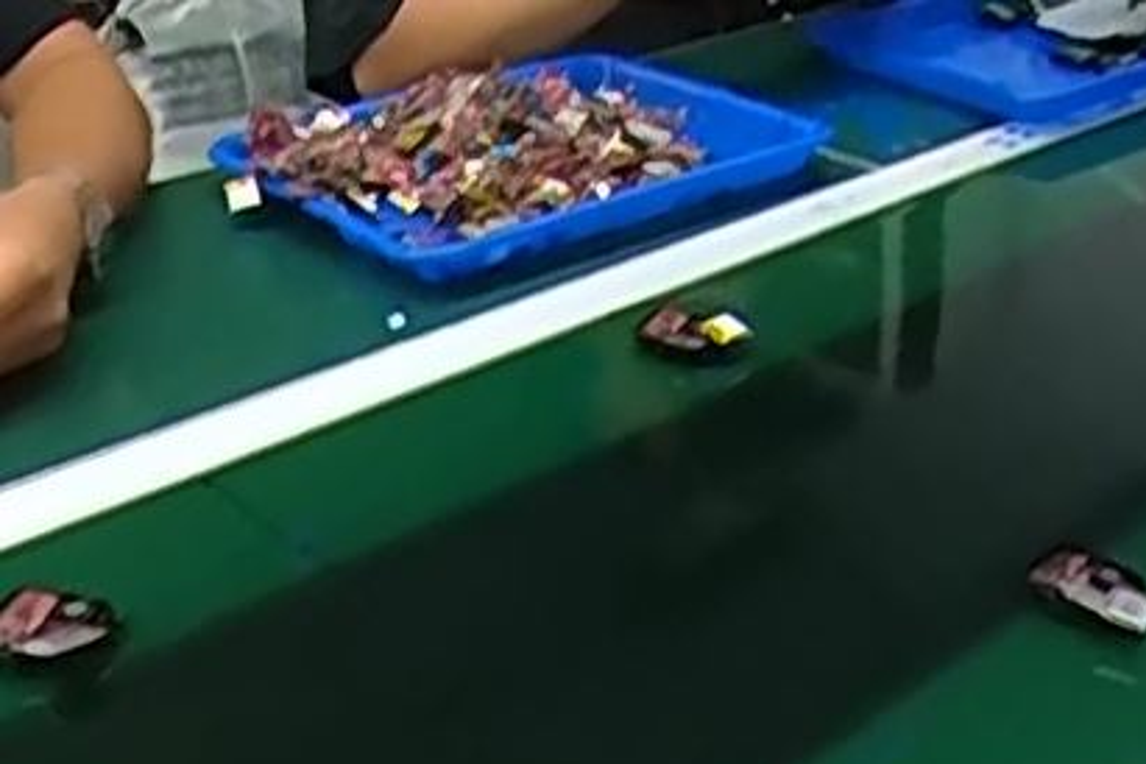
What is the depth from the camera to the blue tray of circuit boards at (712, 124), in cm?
101.4
